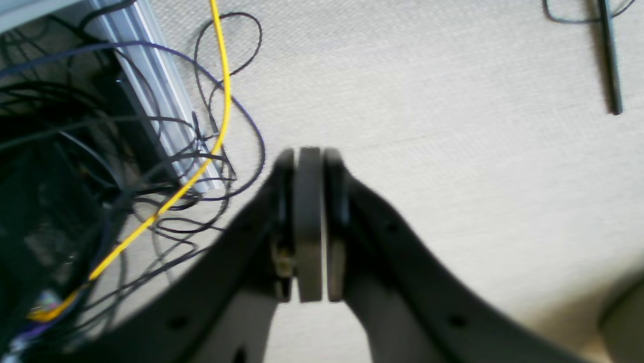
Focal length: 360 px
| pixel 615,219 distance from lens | 0.894 m |
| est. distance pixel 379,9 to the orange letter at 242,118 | not visible |
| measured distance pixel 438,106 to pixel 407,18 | 0.168 m |
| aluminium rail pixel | 160,108 |
